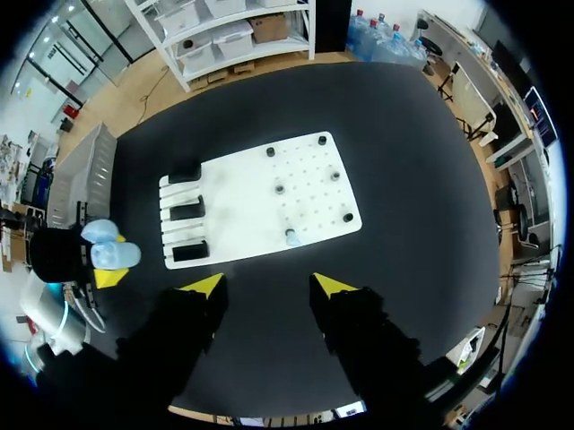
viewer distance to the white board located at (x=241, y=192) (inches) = 10.5
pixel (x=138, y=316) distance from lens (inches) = 9.6
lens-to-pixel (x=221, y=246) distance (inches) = 10.0
